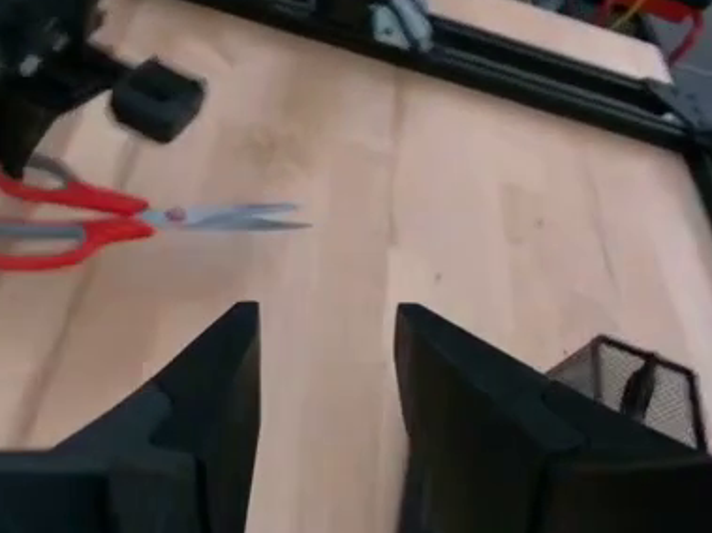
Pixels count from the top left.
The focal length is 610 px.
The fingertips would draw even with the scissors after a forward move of 252 millimeters.
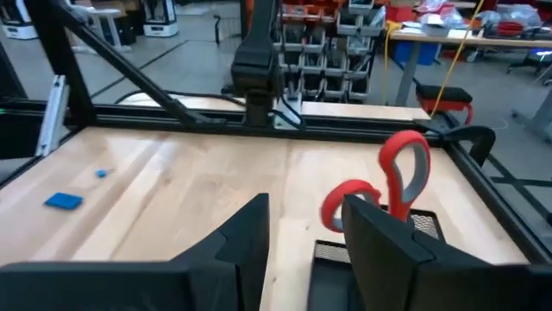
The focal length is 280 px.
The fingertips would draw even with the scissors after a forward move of 59 millimeters.
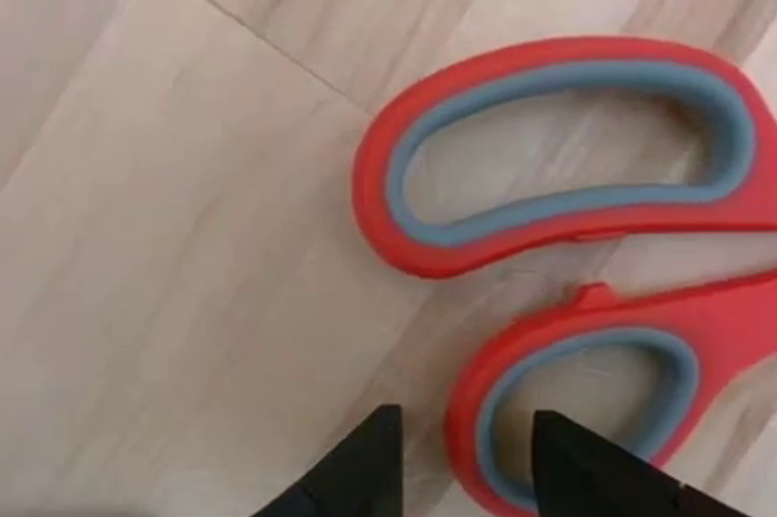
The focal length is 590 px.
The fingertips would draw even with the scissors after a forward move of 5 millimeters.
